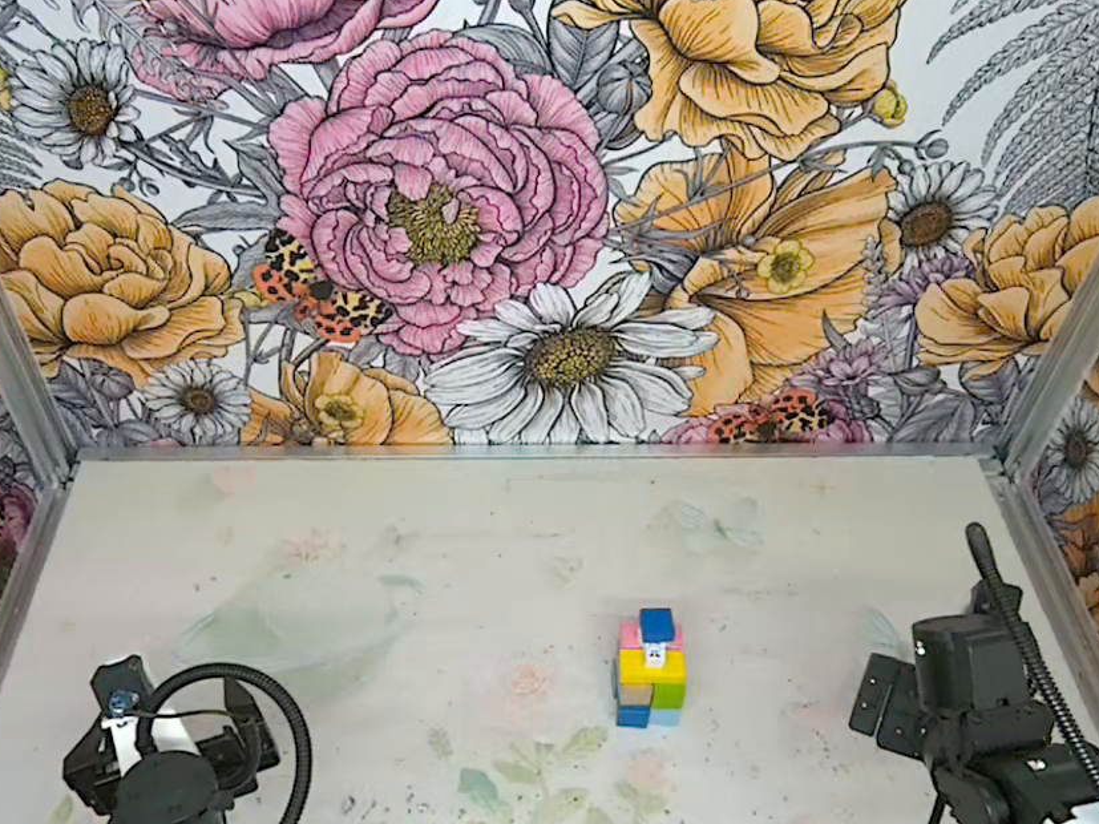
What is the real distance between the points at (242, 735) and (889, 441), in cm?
91.7
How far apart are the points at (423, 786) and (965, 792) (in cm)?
50.0
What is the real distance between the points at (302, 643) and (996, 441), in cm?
89.4
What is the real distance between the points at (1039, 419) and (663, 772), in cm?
66.3
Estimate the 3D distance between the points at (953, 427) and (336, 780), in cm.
86.9
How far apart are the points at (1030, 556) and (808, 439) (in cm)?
28.8
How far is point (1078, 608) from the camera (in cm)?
115.4
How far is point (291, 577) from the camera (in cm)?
112.2
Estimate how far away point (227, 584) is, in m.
1.116
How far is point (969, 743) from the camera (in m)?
0.642
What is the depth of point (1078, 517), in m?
1.170
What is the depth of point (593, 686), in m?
1.033
